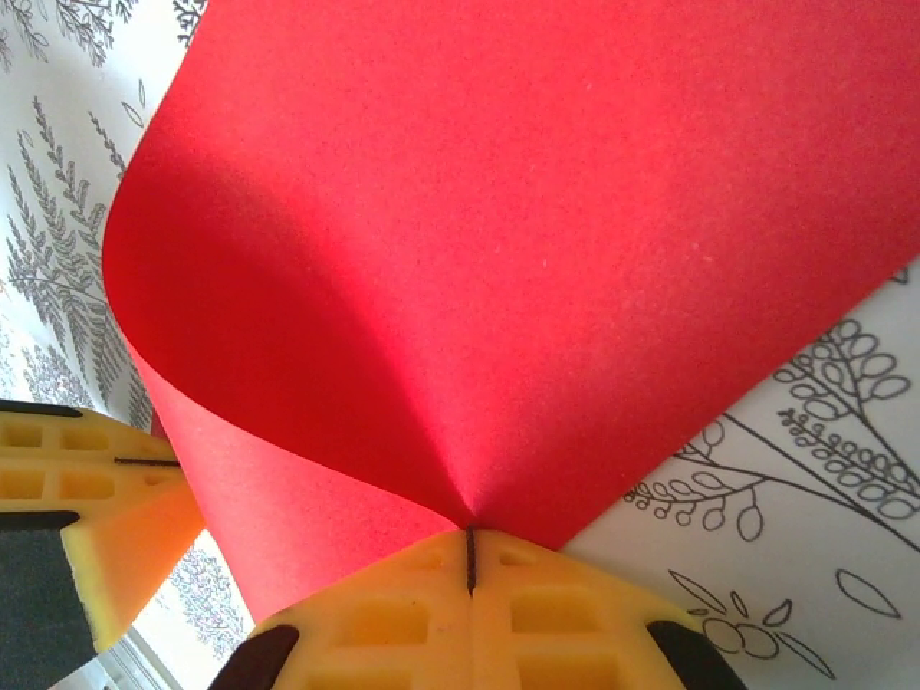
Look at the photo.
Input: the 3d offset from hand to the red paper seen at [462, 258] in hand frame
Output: The fingertips need to go 0.1 cm left, 5.1 cm up and 0.3 cm forward.
